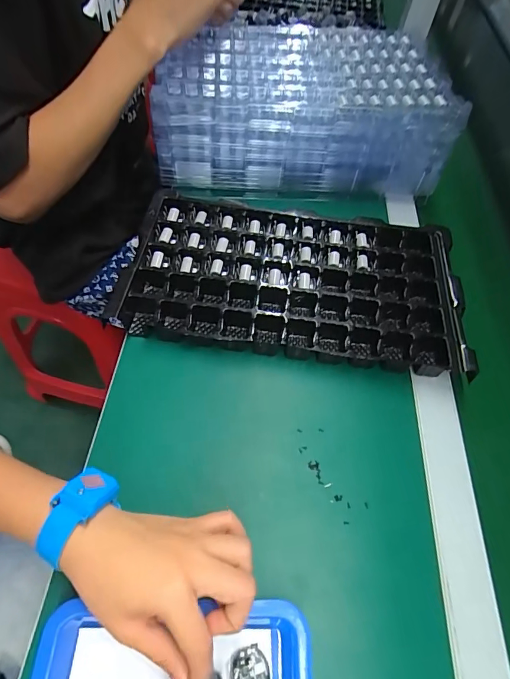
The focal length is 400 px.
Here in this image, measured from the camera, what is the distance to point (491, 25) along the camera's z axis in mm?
1833

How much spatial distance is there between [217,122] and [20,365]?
0.752 metres

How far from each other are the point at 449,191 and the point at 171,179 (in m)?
0.474

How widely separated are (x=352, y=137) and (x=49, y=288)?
18.86 inches

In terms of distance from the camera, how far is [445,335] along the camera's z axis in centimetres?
39.6

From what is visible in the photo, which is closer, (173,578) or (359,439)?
(173,578)

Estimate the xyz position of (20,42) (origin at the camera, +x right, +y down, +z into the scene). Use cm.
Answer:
(-22.2, -28.3, 38.5)

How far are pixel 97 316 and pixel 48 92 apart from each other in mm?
370

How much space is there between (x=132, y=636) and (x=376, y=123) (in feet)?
1.793

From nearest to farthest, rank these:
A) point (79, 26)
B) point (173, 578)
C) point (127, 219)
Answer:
point (173, 578) → point (79, 26) → point (127, 219)

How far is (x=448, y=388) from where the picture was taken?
40.5 cm

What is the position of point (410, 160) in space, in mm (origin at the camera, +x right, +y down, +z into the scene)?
(203, -233, 522)

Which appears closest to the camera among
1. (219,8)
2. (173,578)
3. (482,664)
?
(173,578)

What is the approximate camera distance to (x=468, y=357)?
384 millimetres

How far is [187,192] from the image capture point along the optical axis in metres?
0.536

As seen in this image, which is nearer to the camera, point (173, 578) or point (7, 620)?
point (173, 578)

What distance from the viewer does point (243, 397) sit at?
1.293 ft

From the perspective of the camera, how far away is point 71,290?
0.615 meters

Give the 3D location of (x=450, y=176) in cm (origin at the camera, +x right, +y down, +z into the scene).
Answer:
(34.3, -28.6, 70.4)

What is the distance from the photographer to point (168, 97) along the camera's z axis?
1.514 feet

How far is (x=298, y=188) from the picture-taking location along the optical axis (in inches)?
20.99

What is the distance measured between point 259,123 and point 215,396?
31.8 cm

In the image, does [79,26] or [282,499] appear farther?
[79,26]
